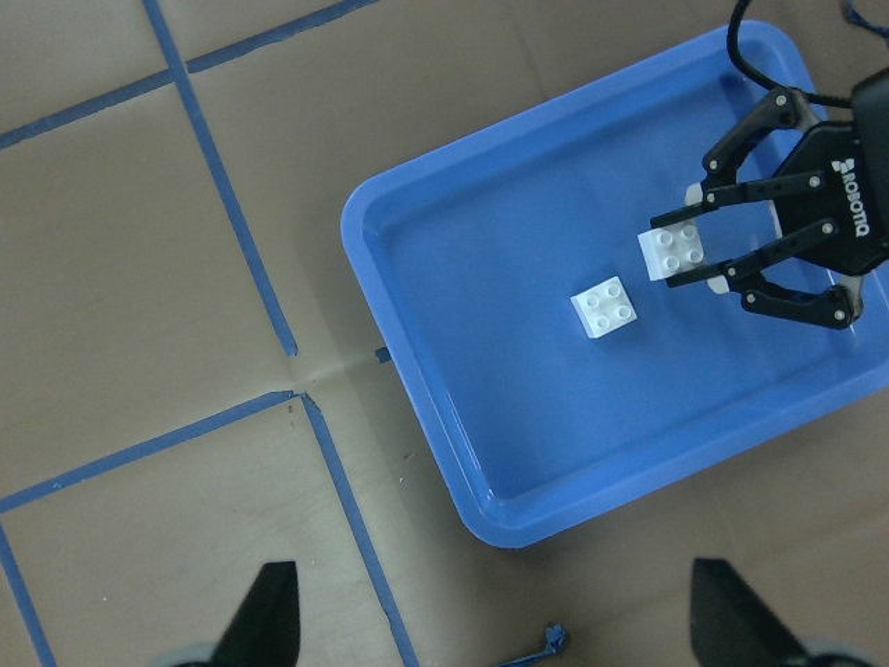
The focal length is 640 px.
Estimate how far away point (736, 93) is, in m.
0.464
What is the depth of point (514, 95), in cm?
46.4
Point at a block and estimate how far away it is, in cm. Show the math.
Location: (603, 306)
Edges: (581, 319), (627, 296)
Size in pixels = √((627 − 581)² + (319 − 296)²) = 51 px
Physical size ≈ 3.6 cm
Depth = focal length × physical size ÷ size in pixels = 640 × 3.6 ÷ 51 = 45.2 cm
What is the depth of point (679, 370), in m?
0.463
